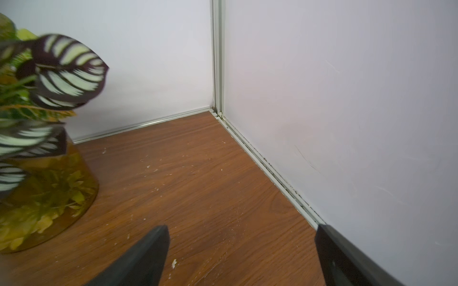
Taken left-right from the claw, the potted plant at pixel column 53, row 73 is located 18.4 centimeters to the left.
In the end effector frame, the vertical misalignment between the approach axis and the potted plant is 7.6 centimeters up.
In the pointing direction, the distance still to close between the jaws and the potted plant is 10.7 centimeters.
